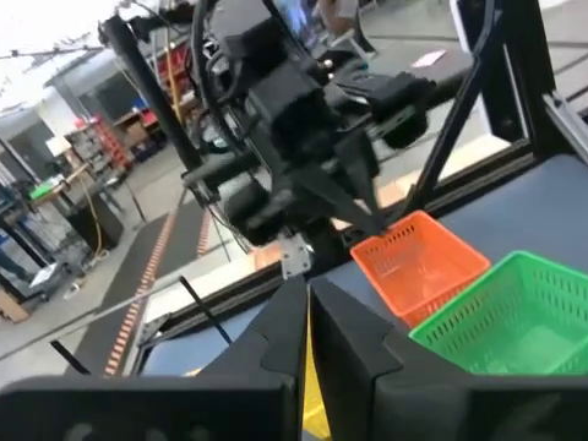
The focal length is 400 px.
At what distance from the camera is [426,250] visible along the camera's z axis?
552 millimetres

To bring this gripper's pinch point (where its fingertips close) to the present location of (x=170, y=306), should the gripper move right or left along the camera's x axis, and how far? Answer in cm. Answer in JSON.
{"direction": "left", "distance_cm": 24.3}

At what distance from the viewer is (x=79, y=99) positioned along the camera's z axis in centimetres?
430.7

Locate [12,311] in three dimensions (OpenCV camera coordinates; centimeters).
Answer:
(-252.1, 81.8, 337.8)

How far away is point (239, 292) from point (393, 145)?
1.431ft

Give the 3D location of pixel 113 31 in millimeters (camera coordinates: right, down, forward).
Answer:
(-402, -421, 857)

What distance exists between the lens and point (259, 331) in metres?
0.072

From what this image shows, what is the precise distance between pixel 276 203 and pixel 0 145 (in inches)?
190.89

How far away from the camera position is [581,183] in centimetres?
53.3

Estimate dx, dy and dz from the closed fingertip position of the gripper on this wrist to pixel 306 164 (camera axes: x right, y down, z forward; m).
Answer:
(0.006, -0.064, 0.208)

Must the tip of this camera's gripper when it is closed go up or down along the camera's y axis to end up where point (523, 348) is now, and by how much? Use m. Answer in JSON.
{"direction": "down", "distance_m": 0.103}

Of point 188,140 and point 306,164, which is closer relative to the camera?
point 306,164

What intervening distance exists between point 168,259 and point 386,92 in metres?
2.918

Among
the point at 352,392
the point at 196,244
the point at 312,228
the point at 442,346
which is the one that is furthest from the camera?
the point at 196,244

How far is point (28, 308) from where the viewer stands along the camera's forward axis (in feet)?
11.355

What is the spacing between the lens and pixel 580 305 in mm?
376

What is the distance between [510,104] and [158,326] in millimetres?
695

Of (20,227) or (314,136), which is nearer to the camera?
(314,136)

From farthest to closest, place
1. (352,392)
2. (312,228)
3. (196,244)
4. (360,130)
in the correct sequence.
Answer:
(196,244)
(312,228)
(360,130)
(352,392)

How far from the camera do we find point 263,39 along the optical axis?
30.9 cm

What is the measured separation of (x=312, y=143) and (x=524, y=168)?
432mm

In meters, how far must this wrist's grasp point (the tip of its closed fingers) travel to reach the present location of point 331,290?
0.016

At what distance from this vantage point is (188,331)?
670 mm

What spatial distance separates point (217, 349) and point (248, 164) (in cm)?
51.8

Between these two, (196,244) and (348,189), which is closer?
(348,189)

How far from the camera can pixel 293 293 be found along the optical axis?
92 millimetres

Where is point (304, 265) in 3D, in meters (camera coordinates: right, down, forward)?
(0.016, 0.073, 0.653)
